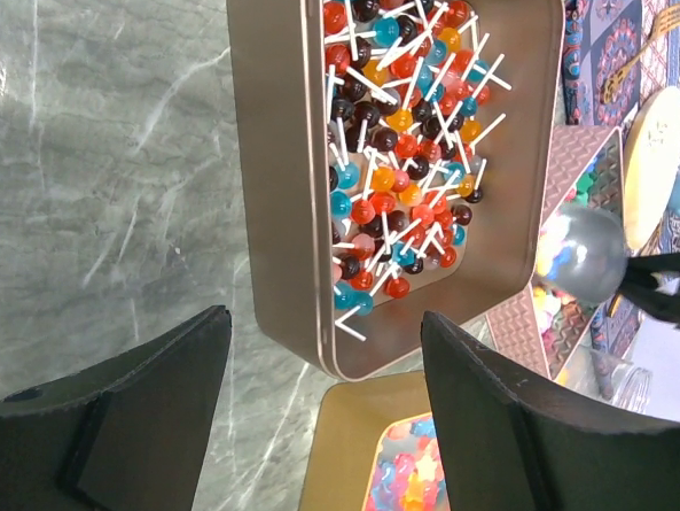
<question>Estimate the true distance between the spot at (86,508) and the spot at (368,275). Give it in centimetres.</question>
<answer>20.2</answer>
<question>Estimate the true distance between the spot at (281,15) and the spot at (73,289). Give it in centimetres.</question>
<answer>13.0</answer>
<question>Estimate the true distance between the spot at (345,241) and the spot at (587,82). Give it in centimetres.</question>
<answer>32.3</answer>
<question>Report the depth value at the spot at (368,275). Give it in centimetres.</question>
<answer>26.2</answer>
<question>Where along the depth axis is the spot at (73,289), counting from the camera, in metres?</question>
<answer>0.173</answer>
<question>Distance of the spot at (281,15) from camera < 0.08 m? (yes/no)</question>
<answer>No</answer>
